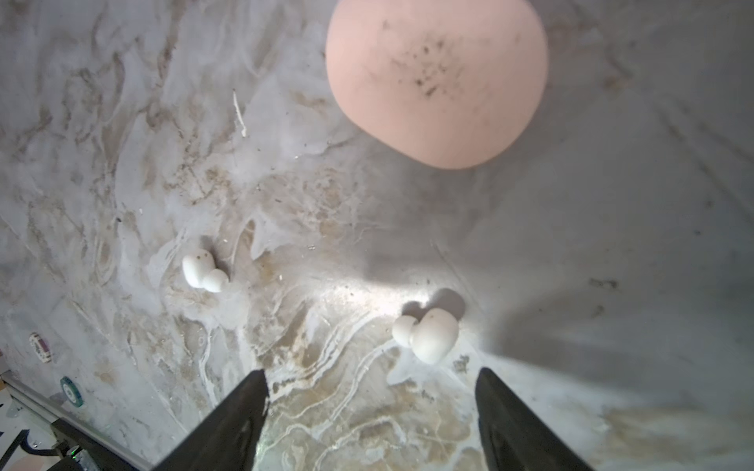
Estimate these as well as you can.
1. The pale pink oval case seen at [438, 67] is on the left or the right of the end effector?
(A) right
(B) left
(A) right
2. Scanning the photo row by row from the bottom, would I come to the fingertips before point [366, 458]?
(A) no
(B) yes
(A) no
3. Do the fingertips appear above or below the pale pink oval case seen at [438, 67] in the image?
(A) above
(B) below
(B) below
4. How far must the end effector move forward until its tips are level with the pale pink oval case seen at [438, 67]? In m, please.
0.013 m
